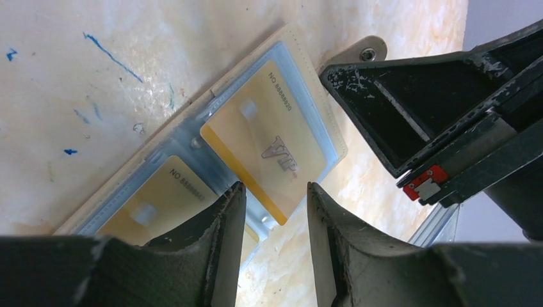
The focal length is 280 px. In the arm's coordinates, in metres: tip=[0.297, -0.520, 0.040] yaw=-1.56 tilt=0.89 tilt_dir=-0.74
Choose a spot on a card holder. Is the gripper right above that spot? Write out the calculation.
Card holder: at (186, 137)
Spot straight below the gripper: (264, 183)
Gap right in the image ~ -0.040 m
Gap up in the image ~ 0.030 m
Image right, in the arm's axes = (cos(yaw), sin(yaw)) = (cos(-1.56), sin(-1.56)) = (0.011, -1.000)
Image up, in the arm's axes = (-sin(yaw), cos(yaw)) = (1.000, 0.011)
Move = gap right * image right + gap up * image up = -0.040 * (0.011, -1.000) + 0.030 * (1.000, 0.011) = (0.030, 0.040) m
Goal = tip + move = (0.297, -0.520) + (0.030, 0.040) = (0.327, -0.480) m
Distance to move = sqrt(0.030**2 + 0.040**2) = 0.050 m
Lined up (within 0.02 m)? 0.050 >= 0.02, so no
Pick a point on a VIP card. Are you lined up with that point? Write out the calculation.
VIP card: at (262, 137)
Spot straight below the gripper: (264, 183)
Gap right in the image ~ 0.000 m
Gap up in the image ~ 0.026 m
Image right, in the arm's axes = (cos(yaw), sin(yaw)) = (cos(-1.56), sin(-1.56)) = (0.011, -1.000)
Image up, in the arm's axes = (-sin(yaw), cos(yaw)) = (1.000, 0.011)
Move = gap right * image right + gap up * image up = 0.000 * (0.011, -1.000) + 0.026 * (1.000, 0.011) = (0.026, 0.000) m
Goal = tip + move = (0.297, -0.520) + (0.026, 0.000) = (0.323, -0.520) m
Distance to move = sqrt(0.026**2 + 0.000**2) = 0.026 m
Lined up (within 0.02 m)? 0.026 >= 0.02, so no
